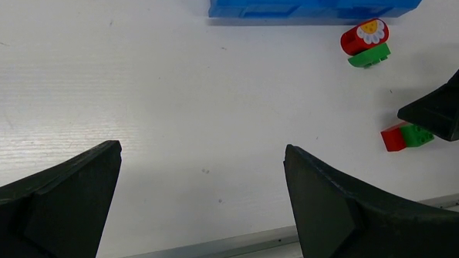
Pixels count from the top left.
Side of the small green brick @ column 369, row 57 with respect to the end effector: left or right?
Right
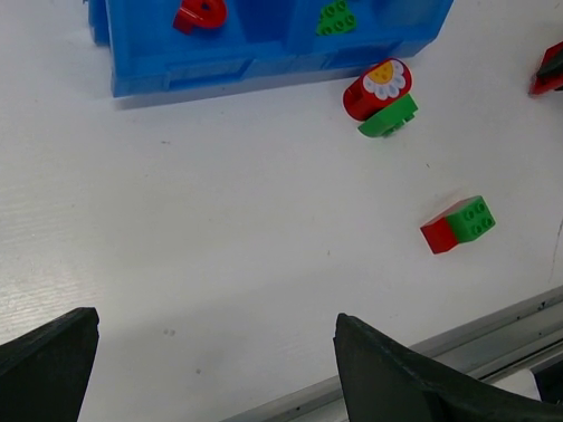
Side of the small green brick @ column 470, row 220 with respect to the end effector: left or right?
Right
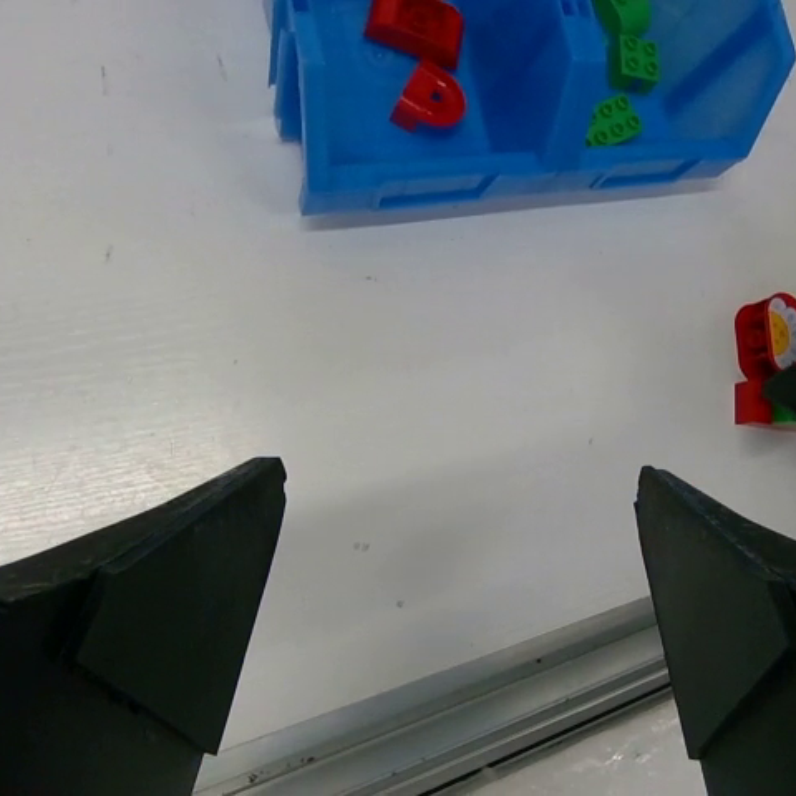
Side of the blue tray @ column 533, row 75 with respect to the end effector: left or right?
Right
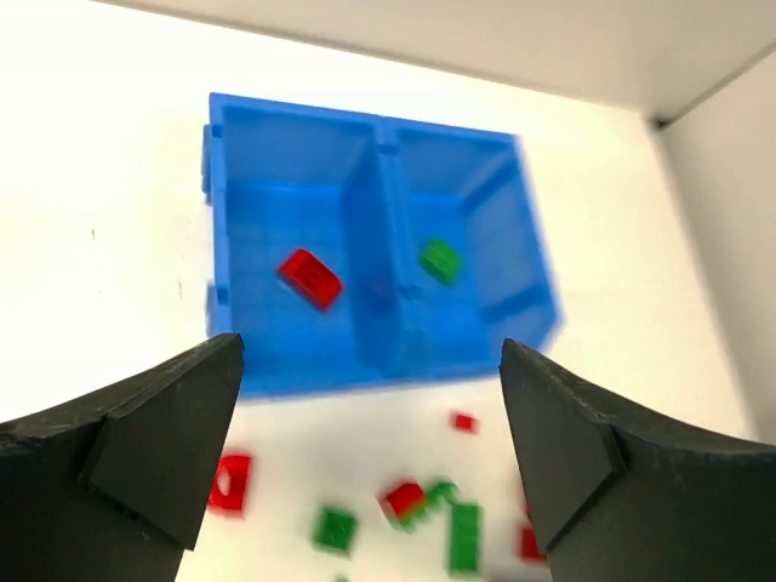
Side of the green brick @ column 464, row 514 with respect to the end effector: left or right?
Right
